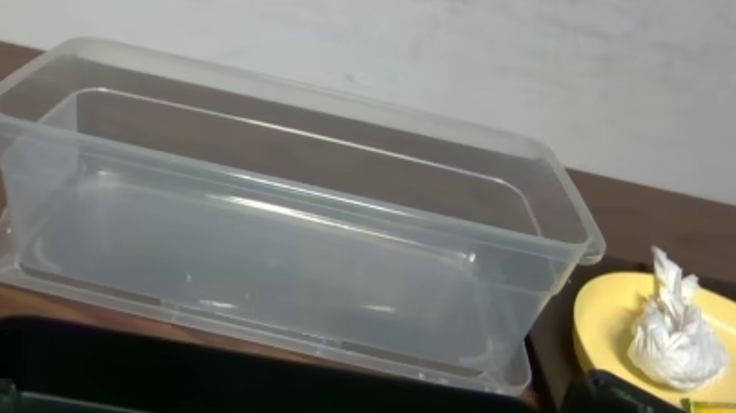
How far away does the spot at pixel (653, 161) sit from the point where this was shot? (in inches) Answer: I'd say 25.4 inches.
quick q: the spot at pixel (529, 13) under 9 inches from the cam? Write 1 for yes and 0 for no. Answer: 0
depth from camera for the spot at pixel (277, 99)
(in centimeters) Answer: It's about 38.4 centimeters away.
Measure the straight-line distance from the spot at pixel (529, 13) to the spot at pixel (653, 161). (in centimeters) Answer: Close to 21.2 centimeters.
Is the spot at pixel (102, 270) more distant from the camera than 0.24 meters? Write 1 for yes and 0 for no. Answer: 1
